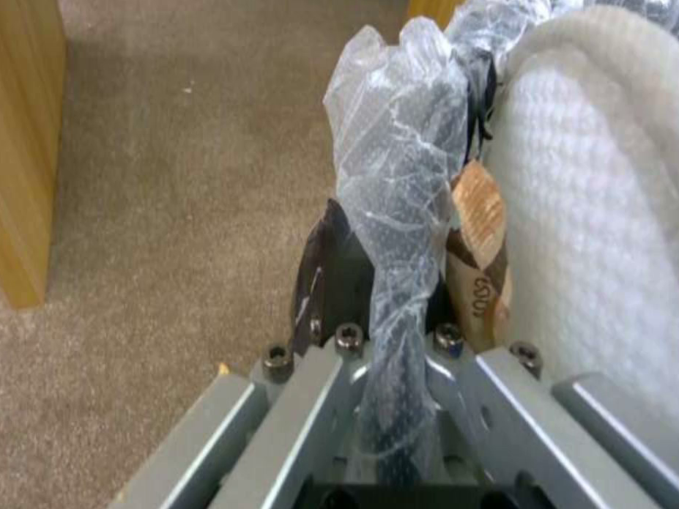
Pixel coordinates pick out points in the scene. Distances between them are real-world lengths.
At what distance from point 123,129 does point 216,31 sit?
0.28 meters

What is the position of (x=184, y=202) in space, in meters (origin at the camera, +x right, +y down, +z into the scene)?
(-0.205, -0.052, 0.475)

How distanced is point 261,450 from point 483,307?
0.272ft

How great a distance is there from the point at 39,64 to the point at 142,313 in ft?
0.88

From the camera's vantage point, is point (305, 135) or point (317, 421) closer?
point (317, 421)

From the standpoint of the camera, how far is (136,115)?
532mm

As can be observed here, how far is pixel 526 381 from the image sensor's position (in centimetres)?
7.8

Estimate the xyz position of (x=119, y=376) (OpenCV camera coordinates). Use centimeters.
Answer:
(-21.6, 9.0, 34.9)

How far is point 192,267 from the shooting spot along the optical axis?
1.410 ft

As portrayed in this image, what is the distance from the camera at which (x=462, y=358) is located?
0.10 meters

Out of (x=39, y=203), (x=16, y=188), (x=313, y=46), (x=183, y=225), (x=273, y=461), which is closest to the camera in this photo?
(x=273, y=461)

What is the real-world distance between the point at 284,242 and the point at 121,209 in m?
0.20

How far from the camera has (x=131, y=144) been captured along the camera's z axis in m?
0.50

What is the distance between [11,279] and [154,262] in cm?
12.5

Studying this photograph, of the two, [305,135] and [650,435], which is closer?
[650,435]

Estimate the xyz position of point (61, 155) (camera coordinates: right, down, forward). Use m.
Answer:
(-0.360, -0.096, 0.461)

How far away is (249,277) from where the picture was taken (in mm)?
445

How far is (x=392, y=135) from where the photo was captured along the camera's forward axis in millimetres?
109

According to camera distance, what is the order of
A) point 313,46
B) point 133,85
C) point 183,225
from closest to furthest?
point 183,225
point 133,85
point 313,46

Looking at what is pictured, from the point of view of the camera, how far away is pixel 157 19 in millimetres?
668

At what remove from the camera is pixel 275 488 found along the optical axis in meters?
0.06

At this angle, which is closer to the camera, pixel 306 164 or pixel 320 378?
pixel 320 378

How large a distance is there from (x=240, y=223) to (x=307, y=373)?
0.42 meters
